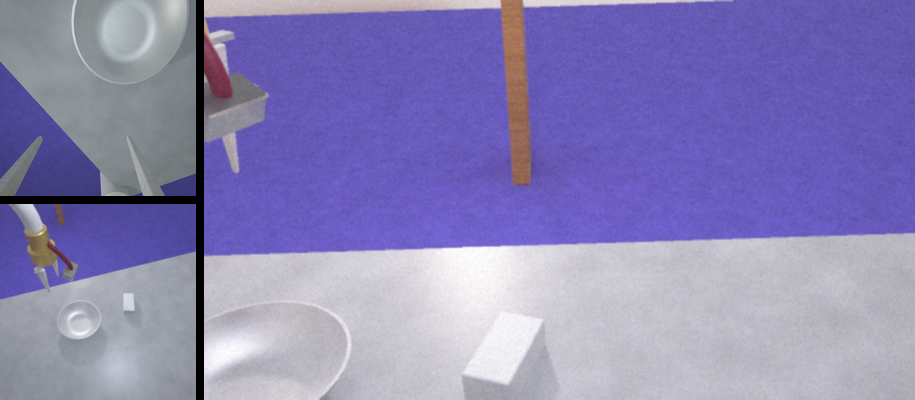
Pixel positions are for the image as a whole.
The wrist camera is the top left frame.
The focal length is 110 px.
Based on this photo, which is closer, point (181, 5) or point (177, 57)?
point (181, 5)

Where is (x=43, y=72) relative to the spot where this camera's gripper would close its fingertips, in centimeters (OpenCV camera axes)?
(-8.8, -8.1, 10.8)

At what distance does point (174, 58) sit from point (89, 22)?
0.529 ft

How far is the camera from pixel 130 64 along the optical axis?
0.647 ft

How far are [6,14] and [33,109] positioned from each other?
3.840 feet

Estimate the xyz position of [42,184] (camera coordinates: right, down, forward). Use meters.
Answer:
(-0.833, 1.297, 1.694)

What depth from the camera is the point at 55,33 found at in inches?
7.16

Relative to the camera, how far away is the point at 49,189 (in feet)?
5.72

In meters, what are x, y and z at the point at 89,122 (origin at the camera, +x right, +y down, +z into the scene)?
(-0.019, 0.055, 0.254)

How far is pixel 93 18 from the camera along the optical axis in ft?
0.55

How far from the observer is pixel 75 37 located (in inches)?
6.11

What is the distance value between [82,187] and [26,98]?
157.8cm

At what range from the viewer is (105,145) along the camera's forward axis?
0.932 ft

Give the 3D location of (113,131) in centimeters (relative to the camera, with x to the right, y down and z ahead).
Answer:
(3.6, 7.9, 26.7)

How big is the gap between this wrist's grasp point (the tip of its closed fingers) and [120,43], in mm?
161

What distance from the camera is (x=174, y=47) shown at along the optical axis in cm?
16.8

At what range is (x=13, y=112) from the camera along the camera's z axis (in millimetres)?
1183

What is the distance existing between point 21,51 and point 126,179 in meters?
0.42

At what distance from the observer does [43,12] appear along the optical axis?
0.558 feet

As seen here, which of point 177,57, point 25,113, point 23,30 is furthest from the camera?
point 25,113

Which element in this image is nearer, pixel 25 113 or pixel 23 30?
pixel 23 30

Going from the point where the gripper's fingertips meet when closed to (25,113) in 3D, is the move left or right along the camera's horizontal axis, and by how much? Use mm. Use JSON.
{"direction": "left", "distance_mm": 757}

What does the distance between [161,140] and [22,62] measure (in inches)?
13.59

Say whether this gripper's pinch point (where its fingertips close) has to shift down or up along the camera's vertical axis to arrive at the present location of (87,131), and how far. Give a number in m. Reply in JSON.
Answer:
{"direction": "down", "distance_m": 0.044}

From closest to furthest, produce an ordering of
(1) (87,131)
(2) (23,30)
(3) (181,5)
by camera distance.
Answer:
(3) (181,5), (2) (23,30), (1) (87,131)

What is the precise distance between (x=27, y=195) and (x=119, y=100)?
245.7 cm

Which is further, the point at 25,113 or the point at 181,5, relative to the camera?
the point at 25,113
